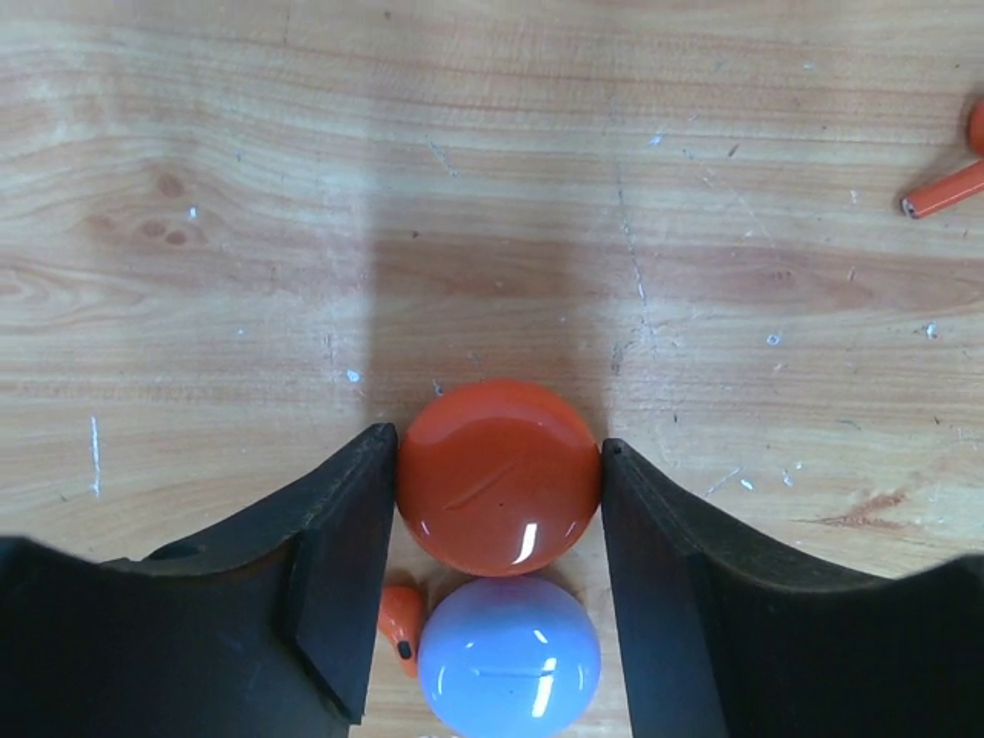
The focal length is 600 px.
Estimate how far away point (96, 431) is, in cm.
15.1
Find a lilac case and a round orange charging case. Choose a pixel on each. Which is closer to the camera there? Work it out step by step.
Lilac case: pixel (509, 654), depth ≈ 15.1 cm
Round orange charging case: pixel (497, 477), depth ≈ 13.0 cm
Compare the depths: 13.0 < 15.1
Closer to the camera: round orange charging case
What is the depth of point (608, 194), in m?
0.136
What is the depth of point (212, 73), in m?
0.126
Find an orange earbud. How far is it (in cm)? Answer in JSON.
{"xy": [398, 623], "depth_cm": 15.9}
